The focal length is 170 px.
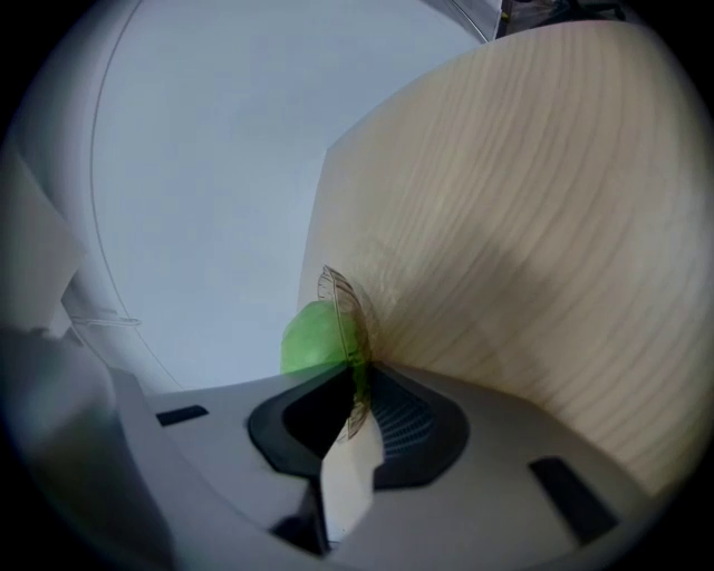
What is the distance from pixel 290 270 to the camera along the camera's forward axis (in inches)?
35.48

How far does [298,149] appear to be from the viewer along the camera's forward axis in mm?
576

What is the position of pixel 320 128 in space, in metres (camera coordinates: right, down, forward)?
(-0.161, -0.644, 0.548)

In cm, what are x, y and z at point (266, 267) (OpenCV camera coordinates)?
(-50.5, -8.7, 84.2)

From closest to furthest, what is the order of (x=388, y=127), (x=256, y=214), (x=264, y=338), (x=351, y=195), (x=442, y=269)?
(x=442, y=269)
(x=388, y=127)
(x=351, y=195)
(x=256, y=214)
(x=264, y=338)

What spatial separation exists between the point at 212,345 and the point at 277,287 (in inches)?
32.20

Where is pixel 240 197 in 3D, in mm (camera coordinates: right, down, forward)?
(-530, -380, 612)

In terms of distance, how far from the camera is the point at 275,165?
23.04 inches

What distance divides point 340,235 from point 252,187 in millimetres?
672

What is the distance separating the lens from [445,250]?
0.235 feet

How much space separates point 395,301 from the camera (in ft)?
0.347

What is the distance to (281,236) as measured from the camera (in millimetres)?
778

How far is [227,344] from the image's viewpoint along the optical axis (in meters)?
1.072

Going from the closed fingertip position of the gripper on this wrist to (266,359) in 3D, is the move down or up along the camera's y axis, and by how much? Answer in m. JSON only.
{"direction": "down", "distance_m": 0.630}

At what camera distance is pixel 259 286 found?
0.894 meters

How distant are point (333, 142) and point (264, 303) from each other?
959 mm

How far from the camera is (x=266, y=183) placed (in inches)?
24.27

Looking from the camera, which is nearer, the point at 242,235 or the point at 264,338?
the point at 242,235

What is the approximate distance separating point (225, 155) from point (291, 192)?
0.336m

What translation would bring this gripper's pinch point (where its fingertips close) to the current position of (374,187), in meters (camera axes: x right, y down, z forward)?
(0.021, -0.145, 0.042)

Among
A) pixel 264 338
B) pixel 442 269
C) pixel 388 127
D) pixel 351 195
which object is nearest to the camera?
pixel 442 269

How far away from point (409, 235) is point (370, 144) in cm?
15.8

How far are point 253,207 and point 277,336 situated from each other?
0.923 metres

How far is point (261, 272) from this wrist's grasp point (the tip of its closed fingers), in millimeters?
925

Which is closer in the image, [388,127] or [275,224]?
[388,127]

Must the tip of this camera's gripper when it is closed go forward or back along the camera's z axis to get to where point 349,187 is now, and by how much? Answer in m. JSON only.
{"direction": "forward", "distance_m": 0.117}

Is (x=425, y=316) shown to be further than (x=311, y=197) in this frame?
No
